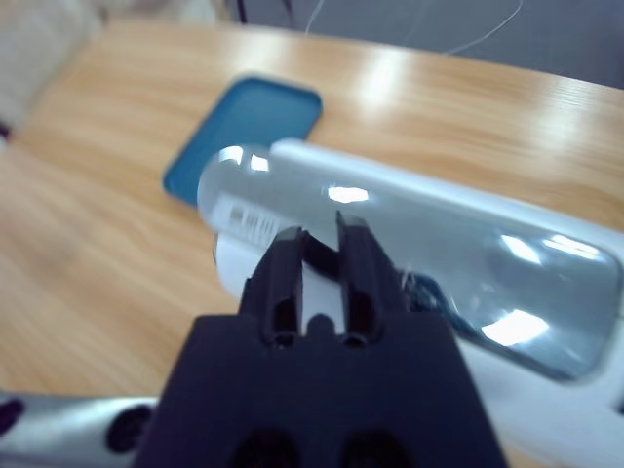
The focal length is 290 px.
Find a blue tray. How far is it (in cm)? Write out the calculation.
Pixel: (260, 111)
Edge pixels: (164, 176), (304, 89)
Apparent size = √((304 − 164)² + (176 − 89)²) = 165 px
Actual size ≈ 24.6 cm
Distance from the camera = focal length × actual size ÷ apparent size = 290 × 24.6 ÷ 165 = 43.2 cm
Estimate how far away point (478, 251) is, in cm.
10.3
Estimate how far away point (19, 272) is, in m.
0.44
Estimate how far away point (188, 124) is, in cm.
46.8
